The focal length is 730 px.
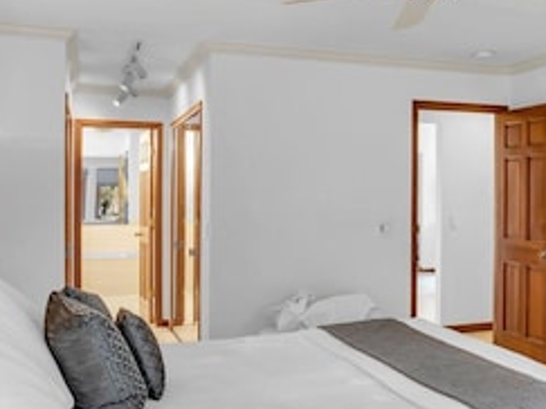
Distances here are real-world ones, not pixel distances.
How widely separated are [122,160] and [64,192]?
4.08 metres

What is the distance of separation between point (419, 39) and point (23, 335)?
346 cm

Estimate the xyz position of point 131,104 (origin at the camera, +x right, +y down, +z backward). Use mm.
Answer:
(-1359, -1003, -7694)

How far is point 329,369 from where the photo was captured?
2854 mm

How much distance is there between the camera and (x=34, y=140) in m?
5.12

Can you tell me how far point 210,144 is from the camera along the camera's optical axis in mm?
5312

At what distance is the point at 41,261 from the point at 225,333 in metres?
1.29

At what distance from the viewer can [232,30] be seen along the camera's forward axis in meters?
4.88

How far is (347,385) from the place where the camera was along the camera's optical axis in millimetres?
2607

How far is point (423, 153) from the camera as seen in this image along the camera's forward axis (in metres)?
9.91

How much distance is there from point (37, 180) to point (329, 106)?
2052mm

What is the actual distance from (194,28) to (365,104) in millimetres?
1457

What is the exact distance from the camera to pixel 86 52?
5.81 metres

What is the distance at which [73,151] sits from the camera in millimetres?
6743

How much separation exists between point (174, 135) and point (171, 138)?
15 centimetres

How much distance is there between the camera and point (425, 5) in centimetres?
320

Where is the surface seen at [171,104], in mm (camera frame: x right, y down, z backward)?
(-959, -1000, -7599)

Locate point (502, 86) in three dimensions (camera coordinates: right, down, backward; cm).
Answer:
(192, -99, -590)
